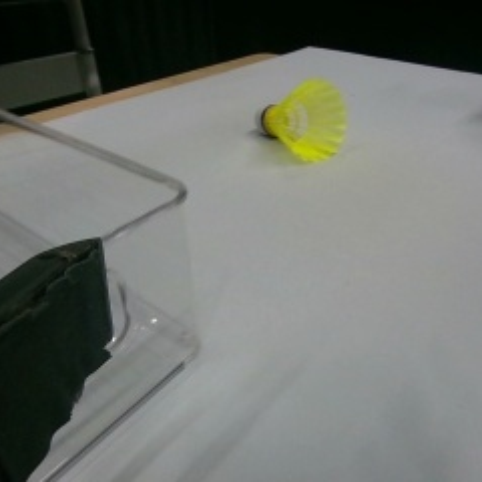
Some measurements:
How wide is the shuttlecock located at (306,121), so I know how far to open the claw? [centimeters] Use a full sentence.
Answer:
The real width of the shuttlecock located at (306,121) is roughly 5.9 centimeters.
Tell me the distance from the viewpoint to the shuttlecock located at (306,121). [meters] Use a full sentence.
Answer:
In this image, the depth of the shuttlecock located at (306,121) is roughly 0.361 meters.
